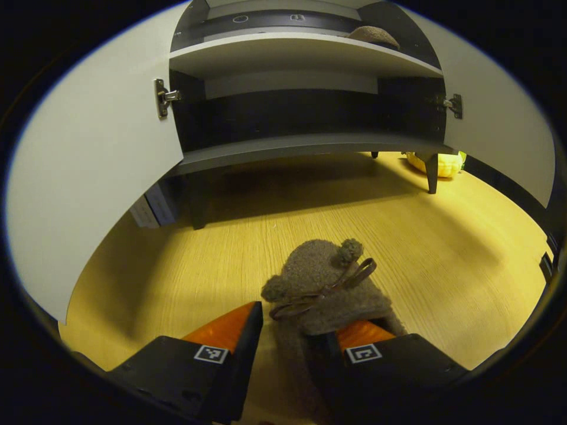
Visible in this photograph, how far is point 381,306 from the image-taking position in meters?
0.097

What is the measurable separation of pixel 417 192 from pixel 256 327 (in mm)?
389

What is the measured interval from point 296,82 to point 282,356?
57.0 centimetres

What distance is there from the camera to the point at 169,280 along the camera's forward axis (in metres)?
0.202

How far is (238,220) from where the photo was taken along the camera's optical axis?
30.2 cm

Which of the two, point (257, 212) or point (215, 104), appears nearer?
point (257, 212)

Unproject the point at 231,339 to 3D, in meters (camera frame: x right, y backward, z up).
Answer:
(-0.030, -0.082, -0.083)

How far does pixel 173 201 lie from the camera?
0.324m

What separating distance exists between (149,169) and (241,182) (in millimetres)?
279

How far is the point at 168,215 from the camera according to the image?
0.305 metres

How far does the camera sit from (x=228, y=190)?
15.54 inches

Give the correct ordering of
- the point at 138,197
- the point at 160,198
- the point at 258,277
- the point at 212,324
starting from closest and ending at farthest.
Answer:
the point at 212,324 < the point at 138,197 < the point at 258,277 < the point at 160,198

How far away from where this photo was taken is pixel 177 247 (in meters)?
0.258

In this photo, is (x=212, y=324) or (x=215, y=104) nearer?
(x=212, y=324)

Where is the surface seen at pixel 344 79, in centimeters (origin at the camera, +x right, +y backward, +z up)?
(16.1, -36.4, 40.6)

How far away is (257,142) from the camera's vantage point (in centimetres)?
25.1

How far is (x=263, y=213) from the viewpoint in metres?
0.311

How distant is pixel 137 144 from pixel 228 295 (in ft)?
0.648

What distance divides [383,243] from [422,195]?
0.639 feet

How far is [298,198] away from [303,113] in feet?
0.889

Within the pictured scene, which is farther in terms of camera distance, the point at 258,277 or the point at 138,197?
the point at 258,277

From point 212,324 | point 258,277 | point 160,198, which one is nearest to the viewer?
point 212,324

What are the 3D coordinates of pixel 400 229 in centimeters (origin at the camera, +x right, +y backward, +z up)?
(17.3, -24.0, -2.9)
